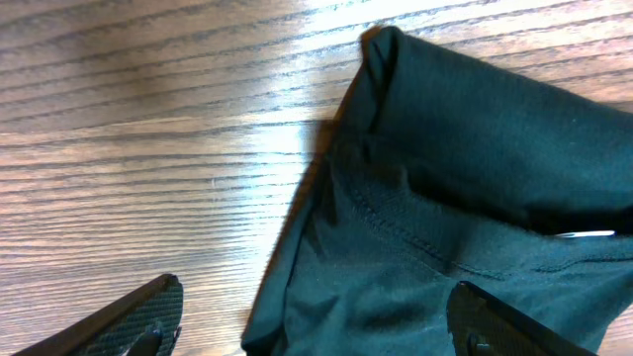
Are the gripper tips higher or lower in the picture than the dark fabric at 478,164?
lower

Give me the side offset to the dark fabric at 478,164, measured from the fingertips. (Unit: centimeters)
right 6.7 cm

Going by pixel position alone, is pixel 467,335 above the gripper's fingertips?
no

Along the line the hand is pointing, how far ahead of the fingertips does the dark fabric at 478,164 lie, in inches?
2.0 in

